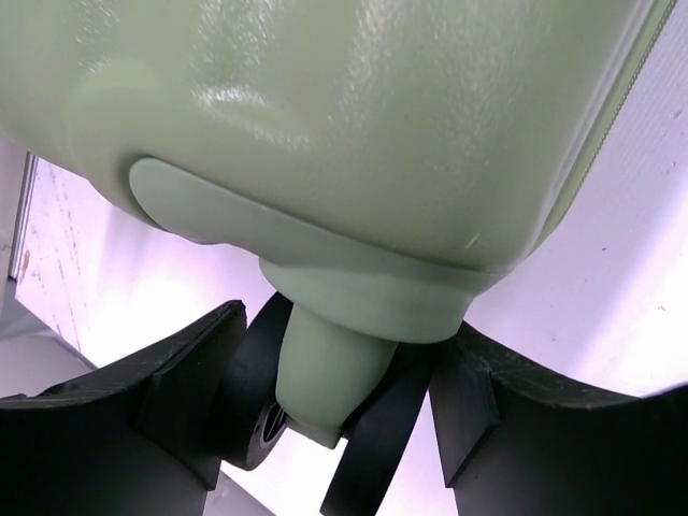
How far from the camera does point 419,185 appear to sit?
6.8 cm

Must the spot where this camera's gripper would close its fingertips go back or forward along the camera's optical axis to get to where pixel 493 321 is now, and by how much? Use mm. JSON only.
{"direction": "forward", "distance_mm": 141}

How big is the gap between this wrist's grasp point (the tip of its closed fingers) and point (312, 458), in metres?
0.27

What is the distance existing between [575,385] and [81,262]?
516 mm

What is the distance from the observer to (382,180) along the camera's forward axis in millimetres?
68

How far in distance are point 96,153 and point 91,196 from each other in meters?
0.43

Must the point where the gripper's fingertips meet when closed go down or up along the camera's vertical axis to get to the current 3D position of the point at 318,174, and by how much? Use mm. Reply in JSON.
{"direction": "up", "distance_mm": 31}

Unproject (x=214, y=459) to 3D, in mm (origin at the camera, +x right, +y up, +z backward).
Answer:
(-37, -54, -116)

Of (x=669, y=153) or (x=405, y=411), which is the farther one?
(x=669, y=153)

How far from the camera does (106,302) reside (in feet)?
1.49

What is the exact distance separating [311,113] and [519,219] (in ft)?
0.13

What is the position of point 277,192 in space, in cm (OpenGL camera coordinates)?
(-1.2, 1.2, -7.2)

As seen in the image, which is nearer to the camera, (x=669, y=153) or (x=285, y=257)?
(x=285, y=257)

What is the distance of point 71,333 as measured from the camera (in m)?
0.49

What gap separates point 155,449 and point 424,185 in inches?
2.82

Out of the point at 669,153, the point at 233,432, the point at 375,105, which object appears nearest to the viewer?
the point at 375,105

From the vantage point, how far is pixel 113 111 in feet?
0.25

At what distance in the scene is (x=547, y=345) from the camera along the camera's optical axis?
0.915 ft

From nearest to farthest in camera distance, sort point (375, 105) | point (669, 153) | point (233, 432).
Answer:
point (375, 105), point (233, 432), point (669, 153)

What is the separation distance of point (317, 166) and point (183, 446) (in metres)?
0.07

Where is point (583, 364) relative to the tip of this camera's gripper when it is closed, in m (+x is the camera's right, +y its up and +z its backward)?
(0.160, -0.049, -0.122)

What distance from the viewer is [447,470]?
0.11 metres

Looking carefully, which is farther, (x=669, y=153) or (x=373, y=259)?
(x=669, y=153)

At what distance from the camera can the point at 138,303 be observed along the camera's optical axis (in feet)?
1.42

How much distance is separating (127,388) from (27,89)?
0.06m

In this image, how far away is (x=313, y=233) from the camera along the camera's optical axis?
7.6 cm

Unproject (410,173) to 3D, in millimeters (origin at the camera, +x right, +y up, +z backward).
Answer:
(10, 14, -67)
